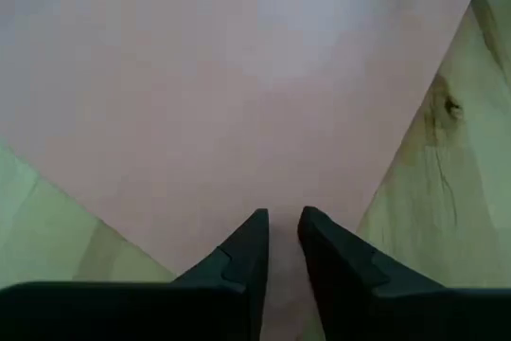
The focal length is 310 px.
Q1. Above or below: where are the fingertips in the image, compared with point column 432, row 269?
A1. above

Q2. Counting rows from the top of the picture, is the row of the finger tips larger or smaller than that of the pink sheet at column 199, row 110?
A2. larger

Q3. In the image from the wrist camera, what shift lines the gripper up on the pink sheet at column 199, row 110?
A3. left: 3.4 cm / up: 3.8 cm

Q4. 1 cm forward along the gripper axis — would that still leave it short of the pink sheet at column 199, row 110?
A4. yes

